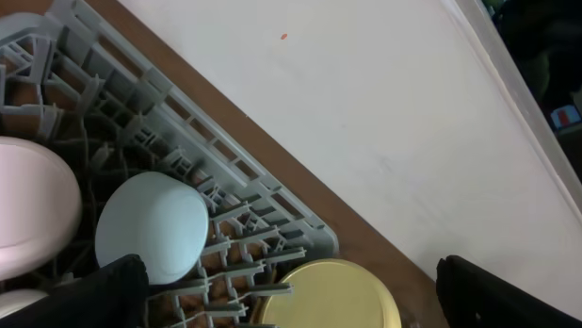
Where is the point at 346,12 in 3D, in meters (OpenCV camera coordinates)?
(0.072, -0.198, 0.400)

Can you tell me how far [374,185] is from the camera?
0.626m

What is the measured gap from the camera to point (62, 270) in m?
0.302

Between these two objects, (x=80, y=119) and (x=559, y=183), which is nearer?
(x=80, y=119)

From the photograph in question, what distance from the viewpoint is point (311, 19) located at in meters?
0.417

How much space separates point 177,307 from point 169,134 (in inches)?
8.54

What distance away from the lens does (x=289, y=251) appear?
0.484m

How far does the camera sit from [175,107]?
38.3 cm

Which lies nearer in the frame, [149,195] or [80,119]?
[149,195]

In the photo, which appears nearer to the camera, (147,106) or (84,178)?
(84,178)

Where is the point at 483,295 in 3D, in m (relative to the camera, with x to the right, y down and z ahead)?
(0.047, 0.032, 0.073)

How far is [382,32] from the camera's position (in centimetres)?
40.7

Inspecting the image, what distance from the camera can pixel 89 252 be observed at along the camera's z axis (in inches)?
12.64

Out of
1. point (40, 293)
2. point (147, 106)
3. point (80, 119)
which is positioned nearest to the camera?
point (40, 293)

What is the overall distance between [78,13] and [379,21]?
354 millimetres

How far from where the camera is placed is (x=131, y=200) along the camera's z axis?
0.289 m

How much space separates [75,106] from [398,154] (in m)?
0.491

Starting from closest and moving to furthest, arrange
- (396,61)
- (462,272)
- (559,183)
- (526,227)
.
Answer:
(462,272) → (396,61) → (559,183) → (526,227)

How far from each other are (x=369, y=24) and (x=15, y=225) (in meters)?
0.427

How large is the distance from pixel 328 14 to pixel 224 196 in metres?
0.295

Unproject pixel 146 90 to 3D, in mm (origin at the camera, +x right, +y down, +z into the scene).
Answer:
(-177, -90, 372)

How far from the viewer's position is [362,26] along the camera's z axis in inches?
16.08

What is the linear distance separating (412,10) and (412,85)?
0.107 m
